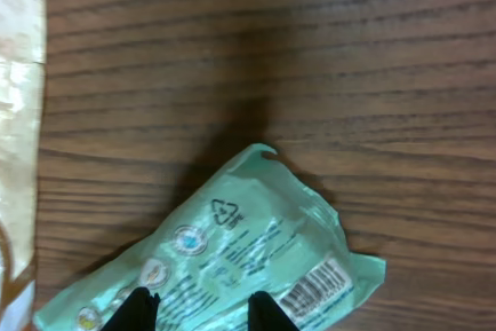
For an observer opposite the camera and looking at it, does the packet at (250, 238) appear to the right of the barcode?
Yes

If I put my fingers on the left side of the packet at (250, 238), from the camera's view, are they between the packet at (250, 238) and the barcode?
No

